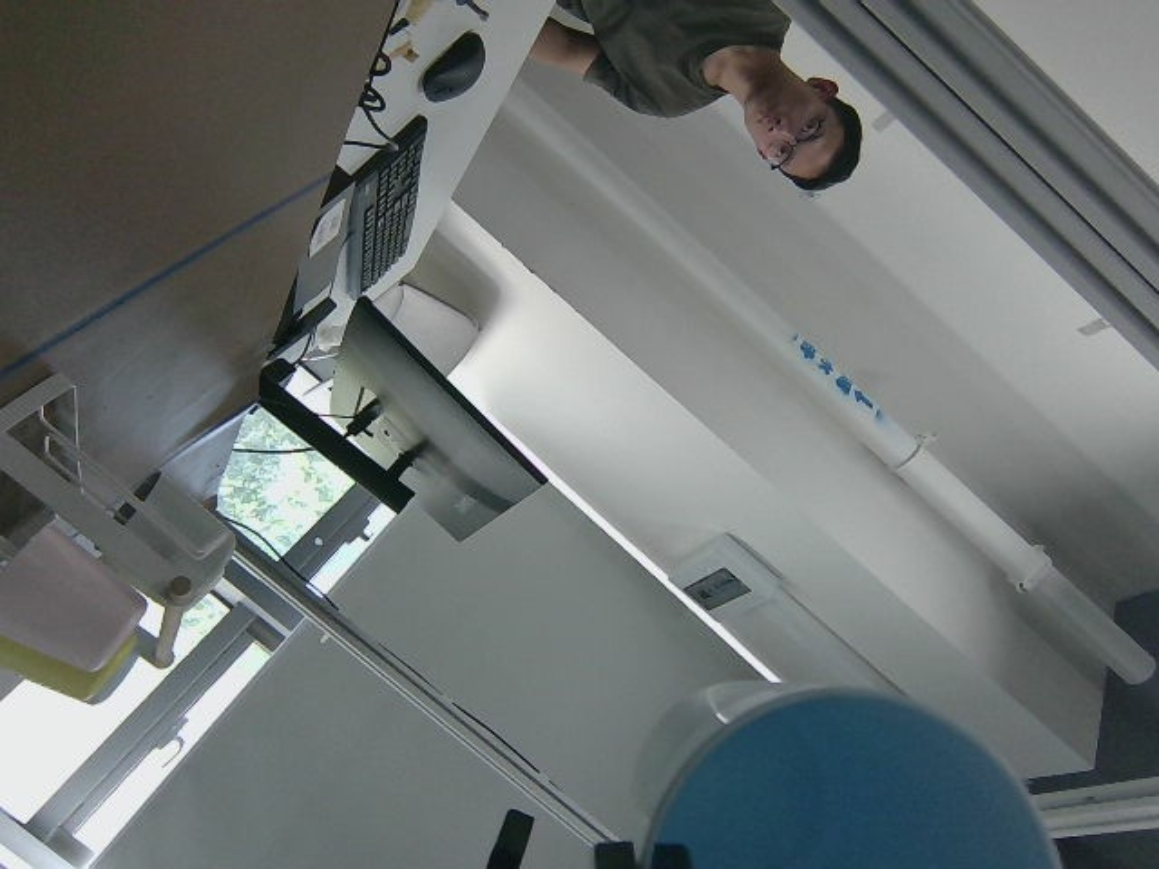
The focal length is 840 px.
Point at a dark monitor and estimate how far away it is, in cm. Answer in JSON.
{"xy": [411, 420], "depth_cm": 113.6}
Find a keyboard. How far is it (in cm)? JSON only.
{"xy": [388, 180], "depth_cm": 117.0}
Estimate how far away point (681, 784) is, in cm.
20.6
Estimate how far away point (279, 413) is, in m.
1.19
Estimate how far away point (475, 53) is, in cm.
107.5
